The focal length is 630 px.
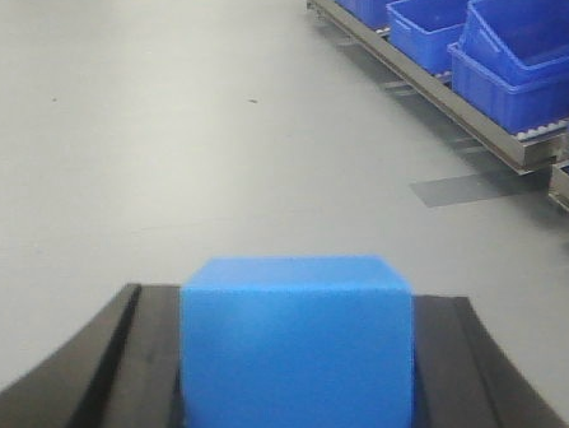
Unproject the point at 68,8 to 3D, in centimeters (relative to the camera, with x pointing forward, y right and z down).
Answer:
(305.3, -105.5, -100.3)

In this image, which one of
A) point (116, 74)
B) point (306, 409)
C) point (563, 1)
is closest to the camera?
point (306, 409)

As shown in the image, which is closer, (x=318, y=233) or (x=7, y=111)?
(x=318, y=233)

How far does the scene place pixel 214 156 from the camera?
6.614 feet

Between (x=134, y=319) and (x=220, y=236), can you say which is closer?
(x=134, y=319)

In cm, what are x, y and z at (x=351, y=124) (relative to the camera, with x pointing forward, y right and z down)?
(223.9, 23.9, -32.0)

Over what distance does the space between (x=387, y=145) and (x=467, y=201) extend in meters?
0.366

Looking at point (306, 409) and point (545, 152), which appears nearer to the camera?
point (306, 409)

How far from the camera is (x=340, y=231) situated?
1733mm

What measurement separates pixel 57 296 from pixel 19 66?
1.373 metres

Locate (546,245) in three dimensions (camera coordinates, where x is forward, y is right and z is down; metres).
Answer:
(1.739, 0.715, 0.085)

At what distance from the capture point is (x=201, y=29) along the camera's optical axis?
2.909m

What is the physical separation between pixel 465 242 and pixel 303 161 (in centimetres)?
57.5

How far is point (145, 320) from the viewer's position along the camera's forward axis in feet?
0.364

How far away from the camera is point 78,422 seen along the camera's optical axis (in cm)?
8.0

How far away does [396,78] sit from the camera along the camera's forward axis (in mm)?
2571

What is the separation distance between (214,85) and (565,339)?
1.540 m

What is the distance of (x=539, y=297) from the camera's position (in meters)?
1.569

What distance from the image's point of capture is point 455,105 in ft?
6.530

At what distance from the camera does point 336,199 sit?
73.18 inches

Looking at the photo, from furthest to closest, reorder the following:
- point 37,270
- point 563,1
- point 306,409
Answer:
point 563,1 → point 37,270 → point 306,409

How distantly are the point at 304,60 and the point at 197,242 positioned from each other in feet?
4.222

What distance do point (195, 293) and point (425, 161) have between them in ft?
6.663
